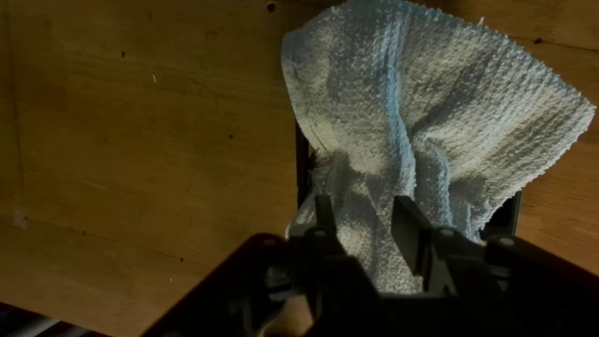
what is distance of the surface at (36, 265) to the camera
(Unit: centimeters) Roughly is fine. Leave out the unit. 47
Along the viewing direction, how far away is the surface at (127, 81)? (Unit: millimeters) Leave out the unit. 375
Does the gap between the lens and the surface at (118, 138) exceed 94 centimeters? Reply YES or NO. NO
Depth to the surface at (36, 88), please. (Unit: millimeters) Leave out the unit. 399
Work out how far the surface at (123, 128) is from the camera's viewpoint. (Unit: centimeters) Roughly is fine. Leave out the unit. 39
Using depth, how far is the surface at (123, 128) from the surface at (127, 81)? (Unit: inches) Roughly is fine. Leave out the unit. 2
